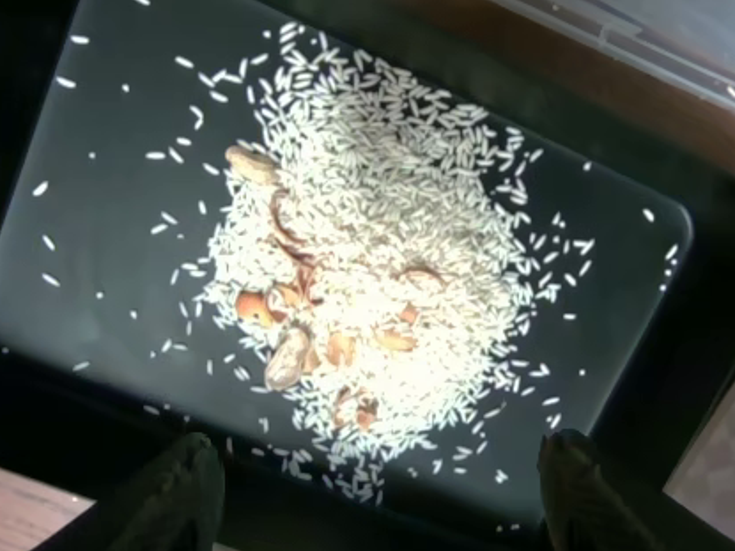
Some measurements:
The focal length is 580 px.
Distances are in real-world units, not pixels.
Prompt: How long would a straight line from pixel <510, 213> to pixel <277, 316> be?
Response: about 98 mm

Prompt: Tell me if pixel <277, 316> is beyond 100 mm from the camera.
Response: yes

Prompt: What's the camera depth reading for pixel <346, 319>?
Response: about 222 mm

Prompt: From this vantage point, how far off is pixel <392, 381>?
Response: about 230 mm

